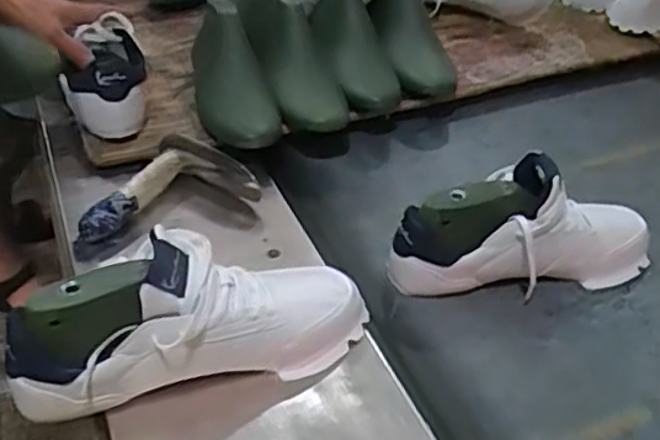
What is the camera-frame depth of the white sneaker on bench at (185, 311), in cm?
59.7
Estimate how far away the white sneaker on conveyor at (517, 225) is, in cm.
75.2
